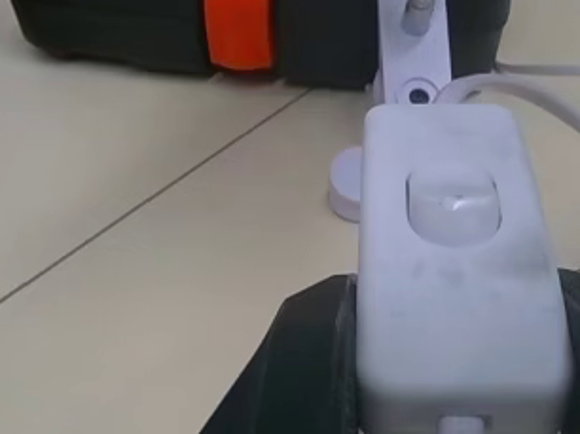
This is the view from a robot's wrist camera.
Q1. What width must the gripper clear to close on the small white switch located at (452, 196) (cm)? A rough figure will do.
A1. 1 centimeter.

